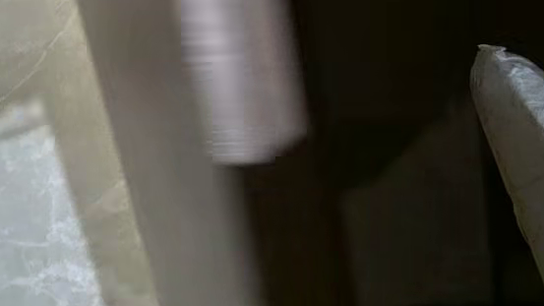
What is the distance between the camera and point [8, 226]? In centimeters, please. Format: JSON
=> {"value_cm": 57}
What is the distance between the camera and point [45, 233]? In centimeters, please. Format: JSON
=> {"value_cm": 59}
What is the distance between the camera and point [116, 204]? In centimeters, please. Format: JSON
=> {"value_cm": 60}
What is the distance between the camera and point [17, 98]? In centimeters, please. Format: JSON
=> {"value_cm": 54}
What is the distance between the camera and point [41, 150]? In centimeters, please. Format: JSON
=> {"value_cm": 56}
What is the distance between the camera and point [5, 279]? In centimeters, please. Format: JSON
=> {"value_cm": 58}
